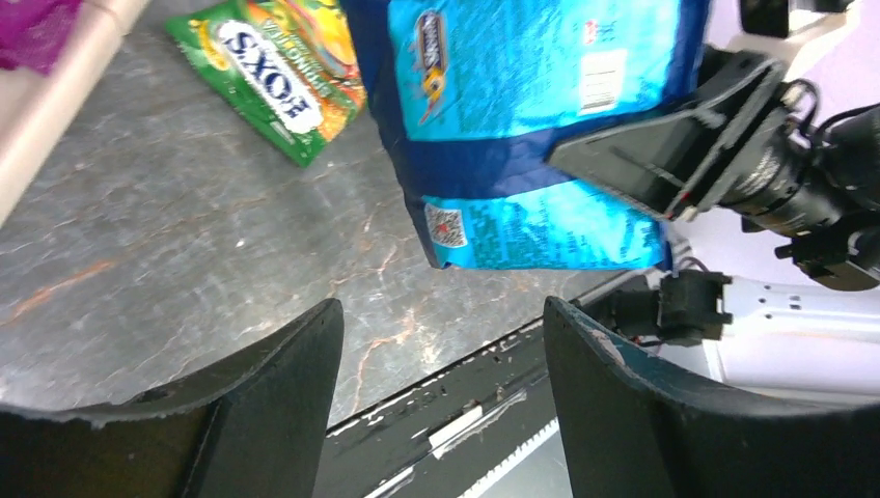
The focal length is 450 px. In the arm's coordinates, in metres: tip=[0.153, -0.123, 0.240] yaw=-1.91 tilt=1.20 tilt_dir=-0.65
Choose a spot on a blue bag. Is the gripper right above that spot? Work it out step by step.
Blue bag: pixel (496, 77)
Where the gripper would land: (250, 329)
Gap right in the image ≈ 0.060 m
Gap up in the image ≈ 0.123 m
Image right, in the arm's axes = (cos(yaw), sin(yaw)) = (cos(-1.91), sin(-1.91)) = (-0.333, -0.943)
Image up, in the arm's axes = (-sin(yaw), cos(yaw)) = (0.943, -0.333)
Move = gap right × image right + gap up × image up = 0.060 × (-0.333, -0.943) + 0.123 × (0.943, -0.333) = (0.096, -0.098) m
Target = tip + move = (0.153, -0.123) + (0.096, -0.098) = (0.249, -0.221) m
Distance to move = √(0.096² + (-0.098)²) = 0.137 m
Lined up (within 0.02 m)? 0.137 ≥ 0.02, so no
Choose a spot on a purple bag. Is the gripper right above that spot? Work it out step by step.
Purple bag: pixel (31, 49)
Where the gripper would land: (250, 329)
Gap right in the image ≈ -0.136 m
Gap up in the image ≈ 0.143 m
Image right, in the arm's axes = (cos(yaw), sin(yaw)) = (cos(-1.91), sin(-1.91)) = (-0.333, -0.943)
Image up, in the arm's axes = (-sin(yaw), cos(yaw)) = (0.943, -0.333)
Move = gap right × image right + gap up × image up = -0.136 × (-0.333, -0.943) + 0.143 × (0.943, -0.333) = (0.180, 0.081) m
Target = tip + move = (0.153, -0.123) + (0.180, 0.081) = (0.333, -0.042) m
Distance to move = √(0.180² + 0.081²) = 0.197 m
Lined up (within 0.02 m)? 0.197 ≥ 0.02, so no
